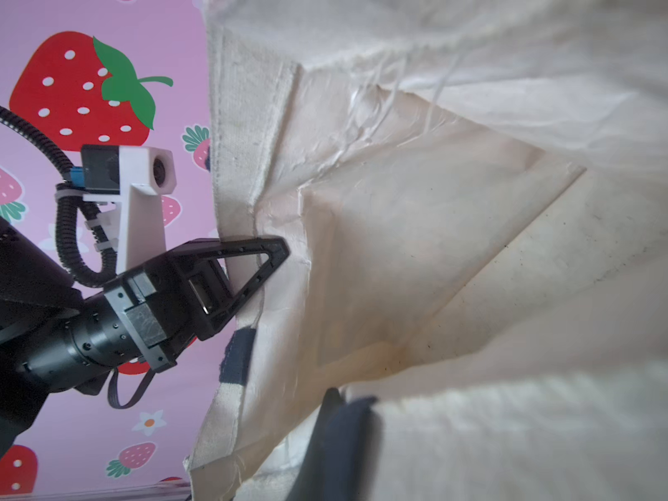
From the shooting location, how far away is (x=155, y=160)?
0.190 m

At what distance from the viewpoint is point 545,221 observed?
198 mm

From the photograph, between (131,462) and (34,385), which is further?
(131,462)

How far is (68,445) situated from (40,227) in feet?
1.418

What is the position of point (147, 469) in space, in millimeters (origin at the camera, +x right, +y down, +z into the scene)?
(-445, 491, 702)

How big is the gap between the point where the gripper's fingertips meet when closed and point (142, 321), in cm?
13.4

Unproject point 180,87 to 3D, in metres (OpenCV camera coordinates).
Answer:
(-0.285, -0.285, 0.536)

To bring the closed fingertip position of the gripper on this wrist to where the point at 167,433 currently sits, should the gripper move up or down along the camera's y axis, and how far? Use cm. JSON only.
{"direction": "down", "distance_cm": 36.0}

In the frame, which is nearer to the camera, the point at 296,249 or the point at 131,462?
the point at 296,249

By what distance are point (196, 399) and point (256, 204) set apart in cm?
72.7

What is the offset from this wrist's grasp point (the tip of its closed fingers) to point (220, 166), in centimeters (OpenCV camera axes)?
(-5.8, -8.6, 3.7)

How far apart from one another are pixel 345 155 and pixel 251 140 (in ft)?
0.151

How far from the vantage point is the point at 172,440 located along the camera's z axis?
709 millimetres

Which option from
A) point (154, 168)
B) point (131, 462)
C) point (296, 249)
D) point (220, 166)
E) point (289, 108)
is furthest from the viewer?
point (131, 462)

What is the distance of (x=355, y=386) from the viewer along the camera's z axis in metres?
0.090

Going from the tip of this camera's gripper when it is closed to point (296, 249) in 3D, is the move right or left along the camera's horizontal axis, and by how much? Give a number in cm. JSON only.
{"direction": "left", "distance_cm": 2.6}

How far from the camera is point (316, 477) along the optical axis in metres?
0.061

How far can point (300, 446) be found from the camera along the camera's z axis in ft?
0.326

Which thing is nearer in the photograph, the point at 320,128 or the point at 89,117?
the point at 320,128

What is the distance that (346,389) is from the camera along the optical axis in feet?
0.305

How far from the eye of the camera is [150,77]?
516 mm

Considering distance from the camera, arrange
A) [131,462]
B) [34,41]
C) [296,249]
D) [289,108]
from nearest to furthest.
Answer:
[289,108], [296,249], [34,41], [131,462]

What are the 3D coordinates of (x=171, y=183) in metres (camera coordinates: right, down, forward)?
(-0.114, -0.045, 0.204)

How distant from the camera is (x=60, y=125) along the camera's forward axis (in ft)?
1.594

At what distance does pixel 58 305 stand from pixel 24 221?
490mm

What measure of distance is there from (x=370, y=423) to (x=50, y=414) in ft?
2.668

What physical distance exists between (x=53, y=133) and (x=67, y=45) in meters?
0.132
